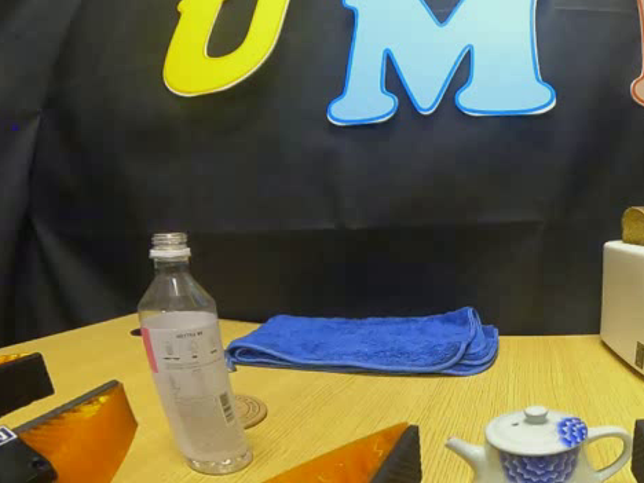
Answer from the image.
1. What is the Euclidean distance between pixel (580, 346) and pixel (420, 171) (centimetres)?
Around 39.2 cm
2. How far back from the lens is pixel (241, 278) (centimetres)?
Around 80.3 cm
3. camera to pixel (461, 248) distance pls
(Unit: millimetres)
Around 664 mm
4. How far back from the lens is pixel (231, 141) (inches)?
Around 31.6 in
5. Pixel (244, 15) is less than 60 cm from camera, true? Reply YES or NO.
NO
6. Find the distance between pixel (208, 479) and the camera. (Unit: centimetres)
Around 28.1 cm
